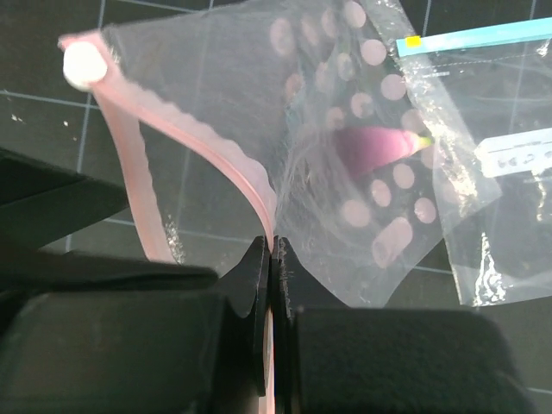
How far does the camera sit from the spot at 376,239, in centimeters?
33.9
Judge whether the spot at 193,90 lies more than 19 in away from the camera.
no
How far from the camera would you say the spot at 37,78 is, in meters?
0.327
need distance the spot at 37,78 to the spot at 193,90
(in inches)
6.0
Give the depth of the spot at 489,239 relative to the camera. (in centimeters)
34.2
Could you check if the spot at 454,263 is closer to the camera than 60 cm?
yes
